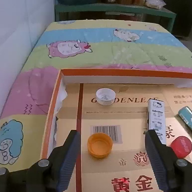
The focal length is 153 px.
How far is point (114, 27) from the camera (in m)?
0.535
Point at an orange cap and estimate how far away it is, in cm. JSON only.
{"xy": [100, 145], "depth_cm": 17.7}
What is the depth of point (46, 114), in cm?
21.6
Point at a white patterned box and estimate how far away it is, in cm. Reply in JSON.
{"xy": [157, 118], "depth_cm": 20.8}
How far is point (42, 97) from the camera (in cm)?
24.2
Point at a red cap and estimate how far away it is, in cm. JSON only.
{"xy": [182, 145], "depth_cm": 18.0}
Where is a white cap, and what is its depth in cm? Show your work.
Pixel: (106, 96)
Opposite edges: (95, 96), (115, 96)
Apparent span = 115 − 95 = 20 px
Physical span ≈ 3.1 cm
Distance from the camera = focal length × physical span / apparent span = 153 × 3.1 / 20 = 23.7 cm
